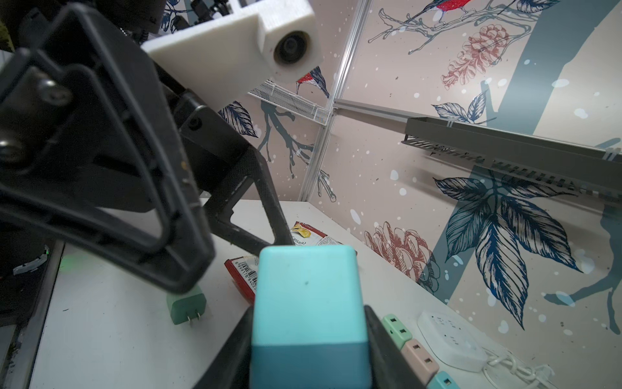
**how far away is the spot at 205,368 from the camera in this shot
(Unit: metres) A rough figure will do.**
0.26m

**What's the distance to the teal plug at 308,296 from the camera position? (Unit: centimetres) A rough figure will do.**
8cm

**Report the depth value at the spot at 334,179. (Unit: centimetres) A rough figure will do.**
93cm

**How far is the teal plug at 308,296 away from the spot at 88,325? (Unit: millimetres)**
340mm

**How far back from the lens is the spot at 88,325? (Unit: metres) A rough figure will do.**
0.26m

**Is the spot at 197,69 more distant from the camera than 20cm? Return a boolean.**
False

